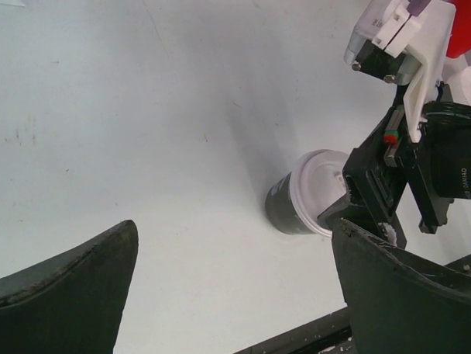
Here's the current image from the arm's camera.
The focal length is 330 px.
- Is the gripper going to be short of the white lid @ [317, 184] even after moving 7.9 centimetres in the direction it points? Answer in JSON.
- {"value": true}
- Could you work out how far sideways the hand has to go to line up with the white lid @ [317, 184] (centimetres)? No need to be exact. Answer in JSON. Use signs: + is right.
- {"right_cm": 8}
